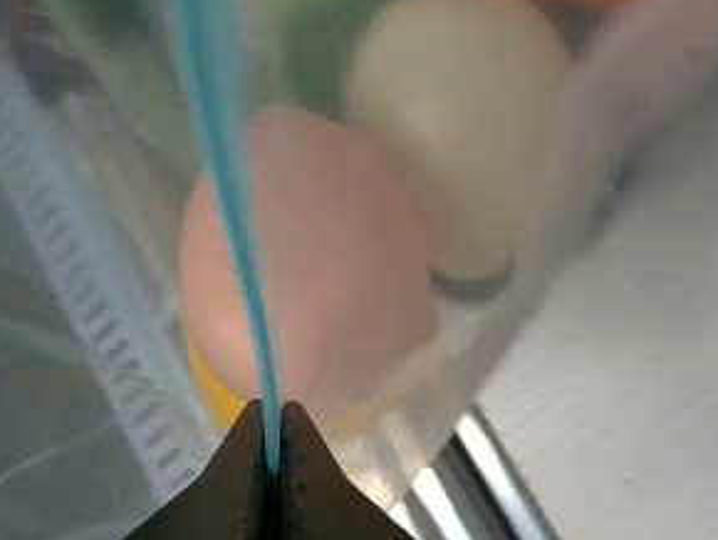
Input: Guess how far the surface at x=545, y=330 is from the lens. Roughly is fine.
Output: 0.33 m
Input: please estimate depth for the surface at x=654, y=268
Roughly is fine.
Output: 0.31 m
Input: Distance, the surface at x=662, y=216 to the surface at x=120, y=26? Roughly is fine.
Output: 0.24 m
